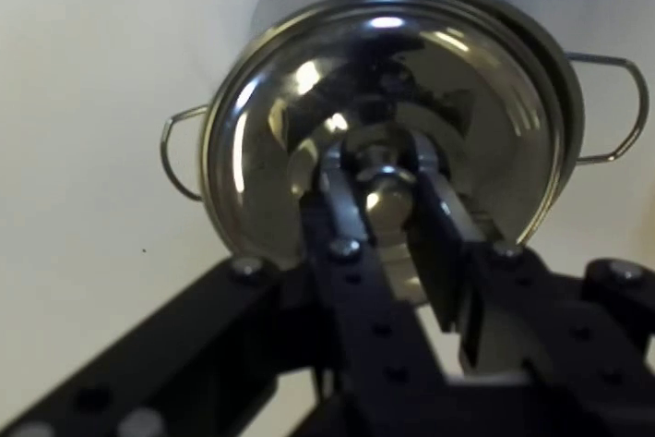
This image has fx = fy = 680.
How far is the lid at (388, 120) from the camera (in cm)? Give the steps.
Physical span ~ 9.2 cm
Endpoints: (201, 141), (558, 102)
Span in the image = sqrt((558 - 201)**2 + (141 - 102)**2) = 359 px
Distance from the camera = focal length * physical span / span in the image = 680 * 9.2 / 359 = 17.4 cm
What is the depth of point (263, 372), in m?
0.122
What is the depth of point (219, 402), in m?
0.107
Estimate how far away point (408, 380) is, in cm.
8.8
